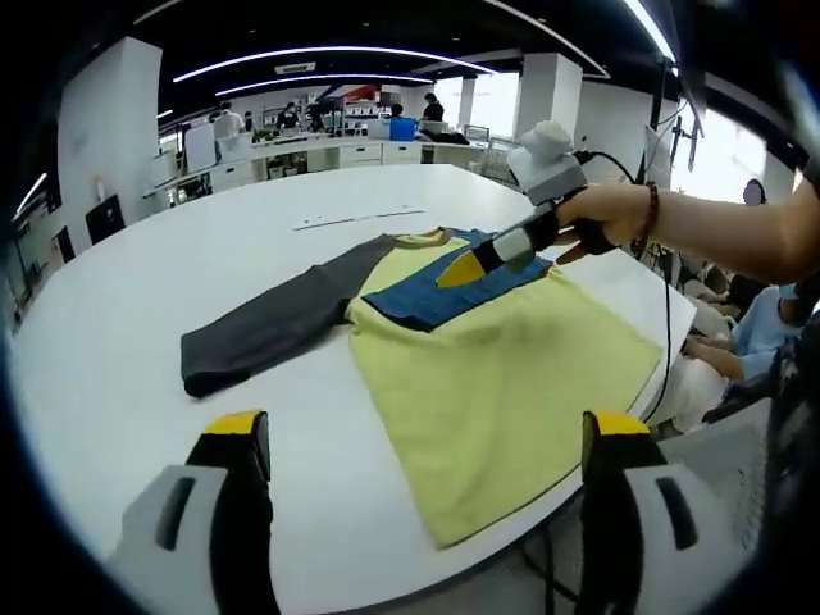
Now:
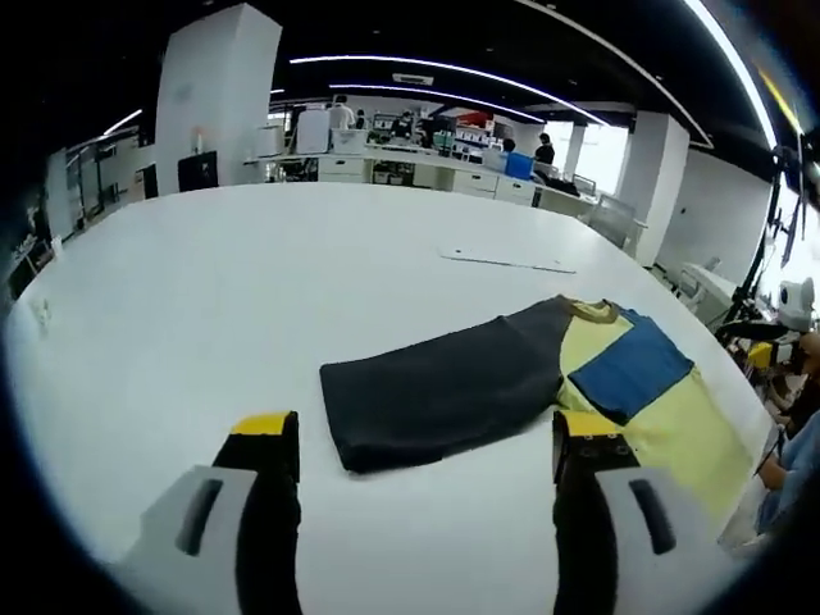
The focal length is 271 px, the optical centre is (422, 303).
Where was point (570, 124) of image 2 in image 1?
[460, 79]
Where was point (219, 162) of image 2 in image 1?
[121, 203]
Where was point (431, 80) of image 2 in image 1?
[313, 65]
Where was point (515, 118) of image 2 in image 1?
[403, 84]
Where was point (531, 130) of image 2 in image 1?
[421, 91]
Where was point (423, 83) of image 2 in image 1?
[306, 70]
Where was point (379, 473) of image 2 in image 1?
[210, 393]
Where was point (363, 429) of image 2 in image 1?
[200, 366]
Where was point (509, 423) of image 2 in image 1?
[300, 343]
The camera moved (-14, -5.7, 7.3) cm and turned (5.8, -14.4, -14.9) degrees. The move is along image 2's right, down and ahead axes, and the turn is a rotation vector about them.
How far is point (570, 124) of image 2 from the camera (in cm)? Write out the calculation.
In image 1: (460, 79)
Lens distortion: too large to triangulate
Depth by eye ≈ 466.6 cm
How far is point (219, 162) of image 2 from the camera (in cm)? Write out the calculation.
In image 1: (121, 203)
Lens distortion: too large to triangulate
Depth by eye ≈ 149.7 cm
